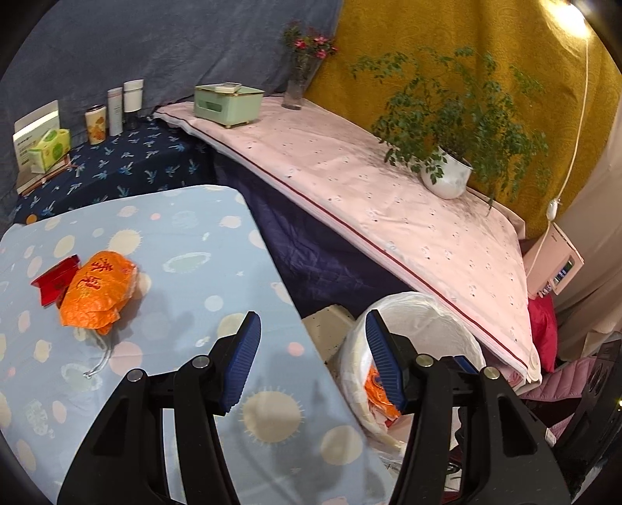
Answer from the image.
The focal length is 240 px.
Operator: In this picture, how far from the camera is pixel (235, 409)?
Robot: 20.4 cm
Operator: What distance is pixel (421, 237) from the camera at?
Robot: 46.1 cm
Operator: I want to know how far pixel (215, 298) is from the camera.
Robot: 29.1 cm
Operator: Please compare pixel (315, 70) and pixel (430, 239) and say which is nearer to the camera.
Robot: Pixel (430, 239)
